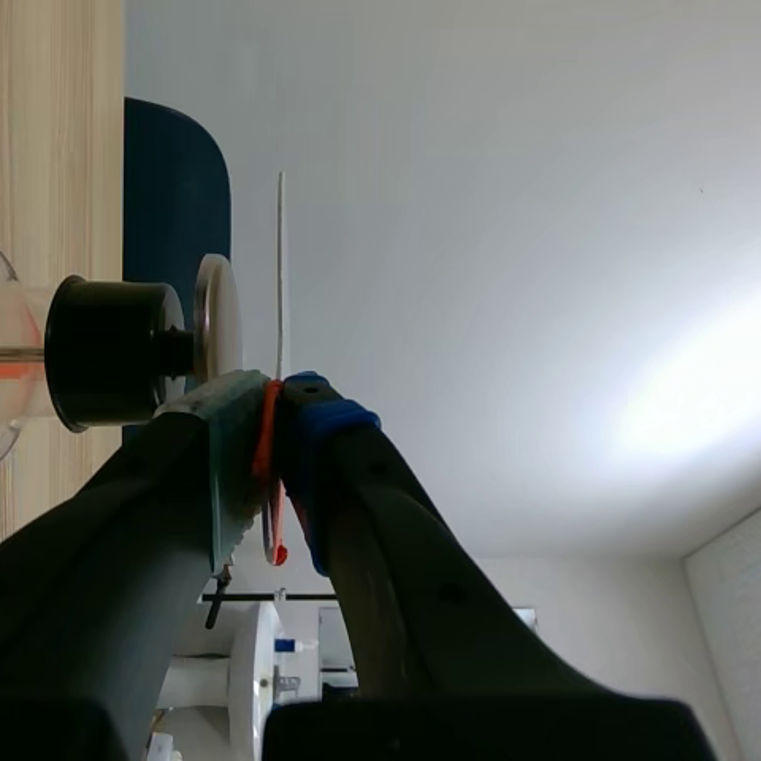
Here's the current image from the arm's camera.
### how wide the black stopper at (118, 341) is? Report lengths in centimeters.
3.3cm

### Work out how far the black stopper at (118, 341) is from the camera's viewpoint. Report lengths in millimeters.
The depth is 144mm.

